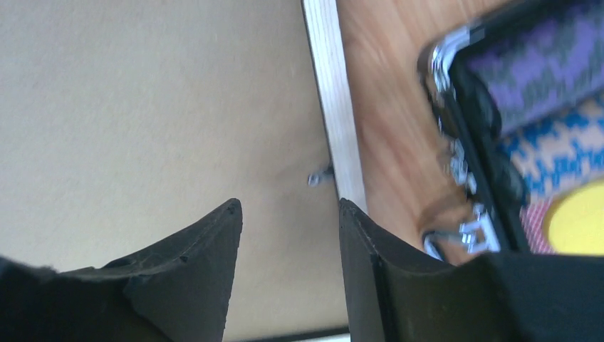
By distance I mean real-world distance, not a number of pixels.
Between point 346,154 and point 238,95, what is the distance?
0.229 ft

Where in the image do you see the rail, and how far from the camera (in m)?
(331, 85), 0.161 m

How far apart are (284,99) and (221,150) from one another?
49mm

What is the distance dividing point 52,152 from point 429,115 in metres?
0.23

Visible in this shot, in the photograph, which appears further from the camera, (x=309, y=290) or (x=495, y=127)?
(x=309, y=290)

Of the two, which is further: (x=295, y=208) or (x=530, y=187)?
(x=295, y=208)

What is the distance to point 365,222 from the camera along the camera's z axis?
107 millimetres

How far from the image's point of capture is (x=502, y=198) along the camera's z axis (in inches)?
5.95

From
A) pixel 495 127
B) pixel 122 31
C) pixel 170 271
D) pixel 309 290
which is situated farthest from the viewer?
pixel 309 290

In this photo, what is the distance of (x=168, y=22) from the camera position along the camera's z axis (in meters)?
0.16

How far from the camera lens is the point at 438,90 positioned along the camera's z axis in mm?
136

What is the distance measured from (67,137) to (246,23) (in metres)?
0.13

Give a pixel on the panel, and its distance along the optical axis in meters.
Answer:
(157, 107), 0.174 meters

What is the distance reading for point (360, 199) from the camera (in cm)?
18.8

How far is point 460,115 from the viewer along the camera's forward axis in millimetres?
139

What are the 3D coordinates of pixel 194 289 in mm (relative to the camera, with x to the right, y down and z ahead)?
(-29, 34, 85)

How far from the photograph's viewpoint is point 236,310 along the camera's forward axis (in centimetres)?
22.8

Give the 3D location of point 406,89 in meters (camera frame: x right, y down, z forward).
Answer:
(0.060, -0.044, 0.169)

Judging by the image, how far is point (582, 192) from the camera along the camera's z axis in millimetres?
161
